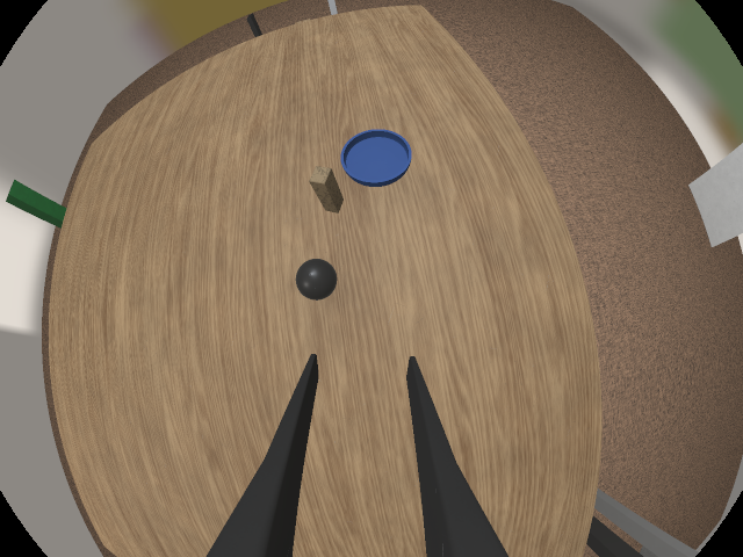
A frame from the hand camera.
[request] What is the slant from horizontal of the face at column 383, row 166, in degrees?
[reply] 0
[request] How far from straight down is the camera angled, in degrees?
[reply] 14
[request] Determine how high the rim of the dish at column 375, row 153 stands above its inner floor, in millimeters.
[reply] 10
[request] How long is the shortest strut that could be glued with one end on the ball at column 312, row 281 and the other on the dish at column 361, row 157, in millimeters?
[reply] 98
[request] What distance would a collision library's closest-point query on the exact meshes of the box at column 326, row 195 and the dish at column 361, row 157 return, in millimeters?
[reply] 24
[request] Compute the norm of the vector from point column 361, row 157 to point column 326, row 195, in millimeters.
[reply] 86
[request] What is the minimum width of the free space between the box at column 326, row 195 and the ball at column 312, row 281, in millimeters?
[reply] 60
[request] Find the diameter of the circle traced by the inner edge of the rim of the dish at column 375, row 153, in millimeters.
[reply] 76
